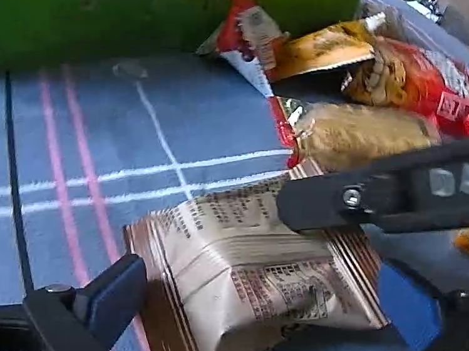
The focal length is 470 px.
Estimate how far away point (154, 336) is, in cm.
12.2
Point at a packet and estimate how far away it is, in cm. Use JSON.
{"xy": [234, 280], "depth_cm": 12.1}
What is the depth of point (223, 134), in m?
0.213
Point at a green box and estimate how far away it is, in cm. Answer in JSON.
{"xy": [42, 9], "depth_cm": 20.7}
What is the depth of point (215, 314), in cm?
11.7
